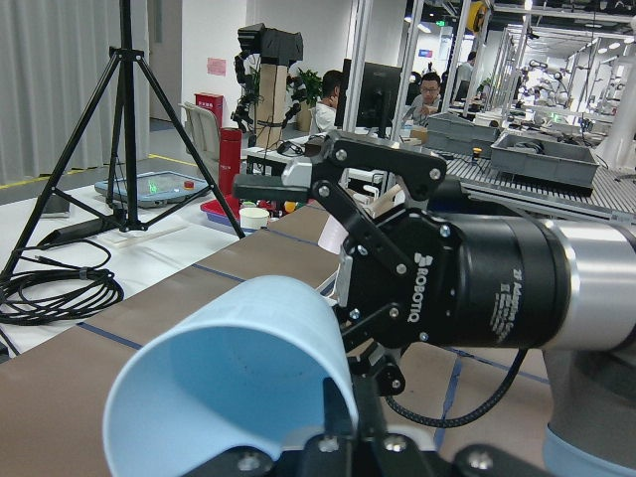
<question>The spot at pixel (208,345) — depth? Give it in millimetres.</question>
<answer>Close to 195 millimetres.</answer>
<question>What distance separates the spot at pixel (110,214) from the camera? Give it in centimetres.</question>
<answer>Depth: 122.3 centimetres.</answer>
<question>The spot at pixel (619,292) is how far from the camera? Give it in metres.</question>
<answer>Roughly 0.233 metres.</answer>
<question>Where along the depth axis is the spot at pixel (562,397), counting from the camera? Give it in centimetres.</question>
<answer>Close to 29.1 centimetres.</answer>
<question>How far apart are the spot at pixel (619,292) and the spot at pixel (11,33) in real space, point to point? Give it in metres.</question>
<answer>~4.108 metres</answer>
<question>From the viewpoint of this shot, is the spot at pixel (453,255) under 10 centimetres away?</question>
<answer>no</answer>
